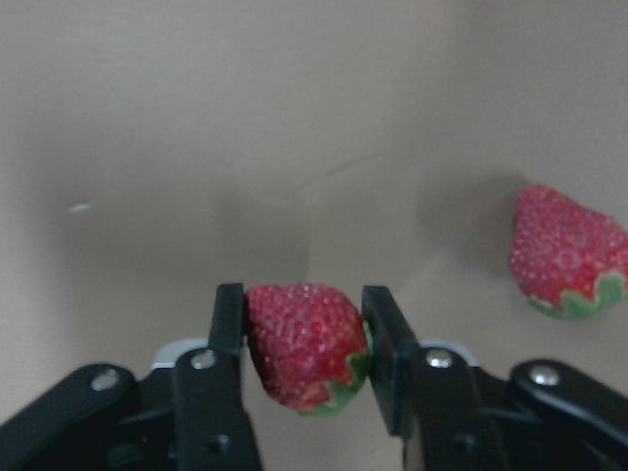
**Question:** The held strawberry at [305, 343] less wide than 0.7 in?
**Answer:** no

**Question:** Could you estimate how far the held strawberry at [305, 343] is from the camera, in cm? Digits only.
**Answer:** 13.2

